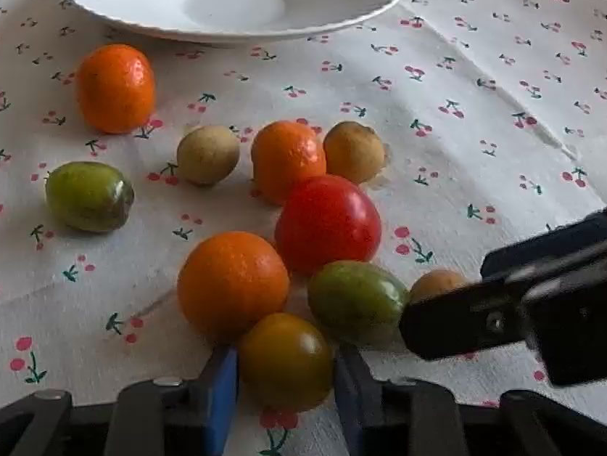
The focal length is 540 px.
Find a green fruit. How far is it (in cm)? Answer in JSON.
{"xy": [357, 302], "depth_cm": 17.2}
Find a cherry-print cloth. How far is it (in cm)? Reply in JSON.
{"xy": [511, 149], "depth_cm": 26.1}
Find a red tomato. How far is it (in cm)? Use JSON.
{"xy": [328, 224], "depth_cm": 19.0}
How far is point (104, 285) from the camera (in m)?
0.193
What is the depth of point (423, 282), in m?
0.183
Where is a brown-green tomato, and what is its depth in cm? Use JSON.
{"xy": [286, 360], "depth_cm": 15.4}
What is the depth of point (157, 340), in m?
0.180
